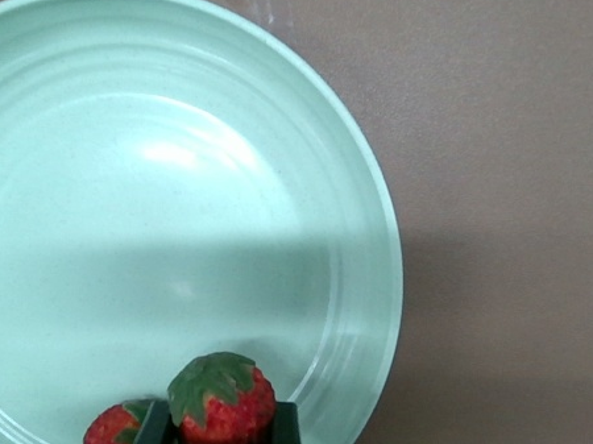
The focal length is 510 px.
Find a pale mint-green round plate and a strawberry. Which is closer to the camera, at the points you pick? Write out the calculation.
Pale mint-green round plate: at (106, 187), depth ≈ 19.1 cm
Strawberry: at (222, 401), depth ≈ 14.4 cm
Depths: 14.4 < 19.1
Closer to the camera: strawberry
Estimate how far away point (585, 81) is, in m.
0.178
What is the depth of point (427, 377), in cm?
19.2
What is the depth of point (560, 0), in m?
0.176
